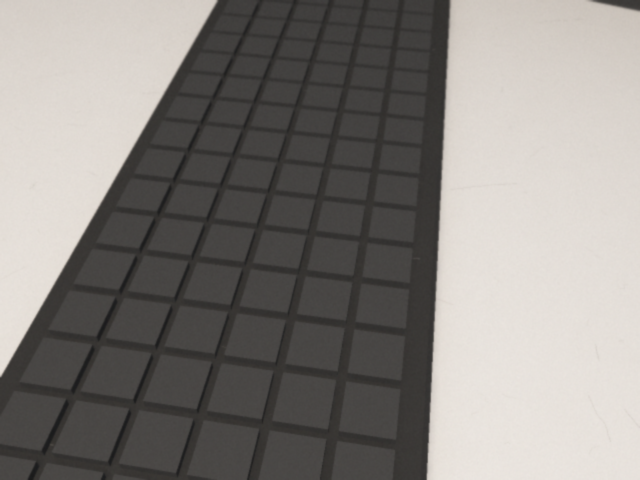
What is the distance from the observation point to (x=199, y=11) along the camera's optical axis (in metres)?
0.38

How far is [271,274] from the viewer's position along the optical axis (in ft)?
0.72

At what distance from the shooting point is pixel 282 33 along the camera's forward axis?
13.23 inches

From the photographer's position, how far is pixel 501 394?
8.21 inches

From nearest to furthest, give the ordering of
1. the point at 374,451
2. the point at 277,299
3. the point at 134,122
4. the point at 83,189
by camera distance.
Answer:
the point at 374,451 → the point at 277,299 → the point at 83,189 → the point at 134,122

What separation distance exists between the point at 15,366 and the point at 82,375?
0.85 inches

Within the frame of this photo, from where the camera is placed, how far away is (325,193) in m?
0.25

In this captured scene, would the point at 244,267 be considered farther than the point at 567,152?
No

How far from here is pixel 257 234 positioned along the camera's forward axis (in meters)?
0.24

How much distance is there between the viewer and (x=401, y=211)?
0.793ft

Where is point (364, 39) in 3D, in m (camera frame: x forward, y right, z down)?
(0.328, 0.022, -0.101)

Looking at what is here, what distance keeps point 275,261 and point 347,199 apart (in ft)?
0.14

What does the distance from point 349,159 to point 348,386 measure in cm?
10.4

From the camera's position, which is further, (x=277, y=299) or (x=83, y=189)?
(x=83, y=189)

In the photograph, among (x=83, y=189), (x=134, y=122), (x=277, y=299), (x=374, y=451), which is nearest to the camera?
(x=374, y=451)

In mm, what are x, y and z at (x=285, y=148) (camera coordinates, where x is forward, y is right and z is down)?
(272, -14, -38)

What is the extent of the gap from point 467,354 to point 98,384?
0.12m

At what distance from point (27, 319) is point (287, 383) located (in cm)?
10.1

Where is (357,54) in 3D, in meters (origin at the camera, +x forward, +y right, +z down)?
(0.318, 0.018, -0.091)

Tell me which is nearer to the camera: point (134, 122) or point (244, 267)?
point (244, 267)

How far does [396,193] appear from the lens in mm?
249

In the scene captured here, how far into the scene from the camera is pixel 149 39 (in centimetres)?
35.9
